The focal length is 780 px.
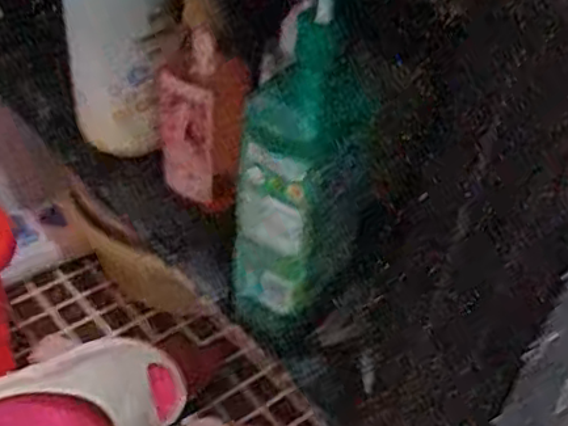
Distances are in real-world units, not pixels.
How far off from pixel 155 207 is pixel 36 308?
401 mm

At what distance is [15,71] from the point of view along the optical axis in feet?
2.619

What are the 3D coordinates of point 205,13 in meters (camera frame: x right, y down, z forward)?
(-0.063, -0.157, 0.638)

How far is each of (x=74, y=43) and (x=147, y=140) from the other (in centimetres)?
11.2

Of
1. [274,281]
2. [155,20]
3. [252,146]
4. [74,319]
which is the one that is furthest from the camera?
[74,319]

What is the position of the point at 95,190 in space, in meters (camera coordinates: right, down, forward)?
(-0.201, -0.023, 0.832)

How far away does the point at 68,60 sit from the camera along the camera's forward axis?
30.99 inches

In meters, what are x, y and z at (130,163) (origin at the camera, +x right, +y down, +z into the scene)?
(-0.152, -0.048, 0.775)

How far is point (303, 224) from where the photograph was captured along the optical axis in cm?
52.7

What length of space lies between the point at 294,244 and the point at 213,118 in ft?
0.628

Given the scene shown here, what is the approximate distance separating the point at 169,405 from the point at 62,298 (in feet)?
1.000

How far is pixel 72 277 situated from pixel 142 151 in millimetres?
458

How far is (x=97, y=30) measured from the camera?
71.5cm

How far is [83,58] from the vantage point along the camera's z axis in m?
0.781

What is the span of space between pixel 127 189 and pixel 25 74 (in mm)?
155

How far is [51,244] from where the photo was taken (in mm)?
1117

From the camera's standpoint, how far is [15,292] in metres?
1.111

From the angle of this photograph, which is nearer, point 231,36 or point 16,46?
point 231,36

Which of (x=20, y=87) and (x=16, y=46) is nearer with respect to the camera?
(x=16, y=46)

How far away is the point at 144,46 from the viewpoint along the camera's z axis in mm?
691

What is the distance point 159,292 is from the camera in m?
1.103

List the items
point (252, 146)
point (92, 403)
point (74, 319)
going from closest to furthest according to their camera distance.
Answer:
1. point (252, 146)
2. point (92, 403)
3. point (74, 319)
